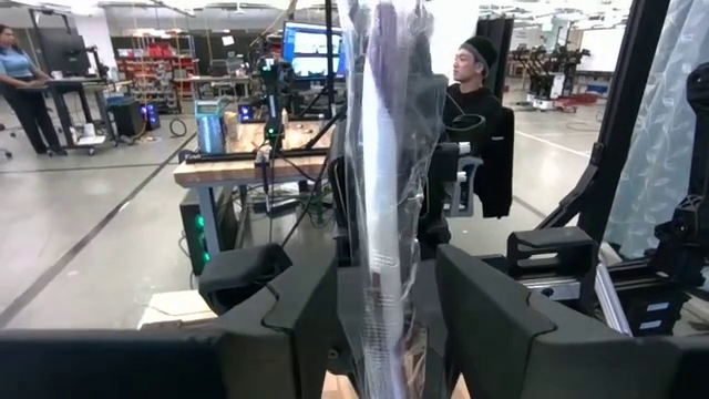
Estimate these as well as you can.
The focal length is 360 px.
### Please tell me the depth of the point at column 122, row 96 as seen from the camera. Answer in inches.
198.8 inches

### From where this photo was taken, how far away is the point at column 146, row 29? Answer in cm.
496.2 centimeters

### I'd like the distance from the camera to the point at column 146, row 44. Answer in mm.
5065 millimeters

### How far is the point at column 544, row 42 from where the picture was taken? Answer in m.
5.395 meters

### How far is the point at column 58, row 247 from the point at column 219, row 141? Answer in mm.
1868 millimeters

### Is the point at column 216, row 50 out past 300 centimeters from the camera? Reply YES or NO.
YES

